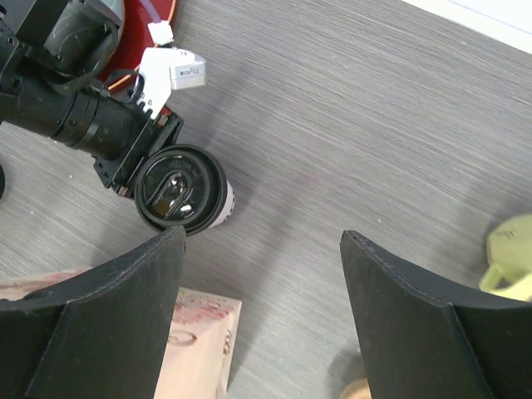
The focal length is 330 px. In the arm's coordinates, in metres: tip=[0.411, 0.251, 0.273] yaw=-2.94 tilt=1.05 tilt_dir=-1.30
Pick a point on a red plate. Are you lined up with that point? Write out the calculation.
Red plate: pixel (135, 39)
Going straight down, the gripper lands at: (287, 249)
Gap right in the picture ≈ -0.205 m
Gap up in the picture ≈ 0.284 m
Picture right, in the arm's axes = (cos(yaw), sin(yaw)) = (cos(-2.94), sin(-2.94)) = (-0.980, -0.200)
Picture up, in the arm's axes = (-sin(yaw), cos(yaw)) = (0.200, -0.980)
Move = gap right × picture right + gap up × picture up = -0.205 × (-0.980, -0.200) + 0.284 × (0.200, -0.980) = (0.258, -0.237) m
Target = tip + move = (0.411, 0.251) + (0.258, -0.237) = (0.669, 0.014) m
Distance to move = √(0.258² + (-0.237)²) = 0.350 m
Lined up (within 0.02 m)? 0.350 ≥ 0.02, so no
